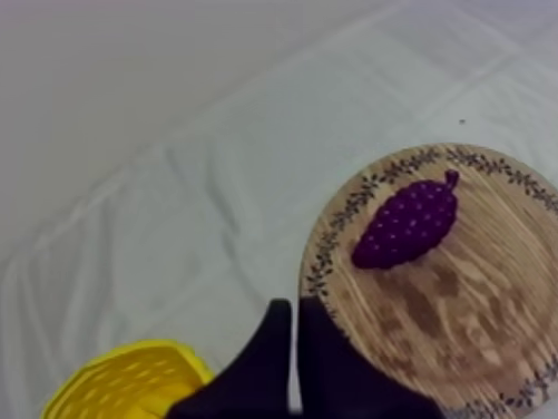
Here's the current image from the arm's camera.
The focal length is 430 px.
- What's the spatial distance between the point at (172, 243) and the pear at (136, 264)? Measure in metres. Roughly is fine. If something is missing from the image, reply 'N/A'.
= N/A
- Point to the board, then give the depth in metres. If something is missing from the image, reply 'N/A'.
= (490, 323), 0.39 m
- Where in the image can you see the grapes? If something is missing from the image, reply 'N/A'.
= (408, 223)
